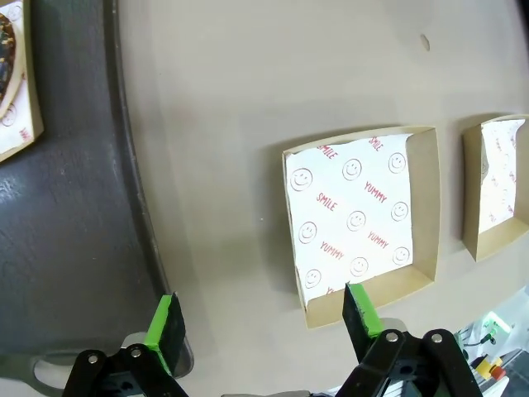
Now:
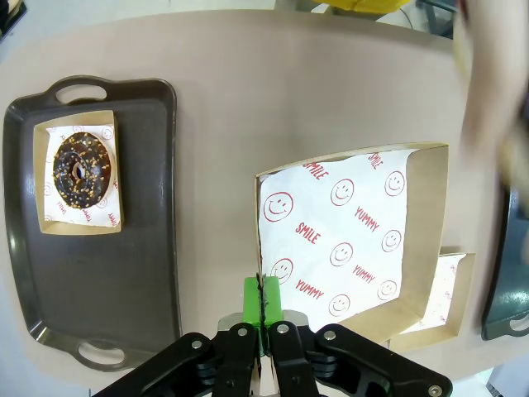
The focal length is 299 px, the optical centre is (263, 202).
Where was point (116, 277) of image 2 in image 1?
[49, 239]
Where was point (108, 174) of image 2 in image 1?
[12, 57]
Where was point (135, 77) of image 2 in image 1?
out of view
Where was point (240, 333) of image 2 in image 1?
on the gripper
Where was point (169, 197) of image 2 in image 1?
[111, 72]
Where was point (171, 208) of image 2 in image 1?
[117, 86]
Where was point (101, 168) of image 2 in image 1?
[0, 46]
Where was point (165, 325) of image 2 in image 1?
[145, 302]
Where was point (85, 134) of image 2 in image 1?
out of view
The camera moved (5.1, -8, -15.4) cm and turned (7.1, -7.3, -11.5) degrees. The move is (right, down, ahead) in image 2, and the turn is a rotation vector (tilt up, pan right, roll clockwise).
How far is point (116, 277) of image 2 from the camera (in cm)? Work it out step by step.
In image 1: (49, 239)
Lens distortion: too large to triangulate
Depth by eye ≈ 36.6 cm
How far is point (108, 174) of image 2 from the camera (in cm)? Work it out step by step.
In image 1: (12, 57)
Lens distortion: too large to triangulate
Depth by eye ≈ 31.6 cm
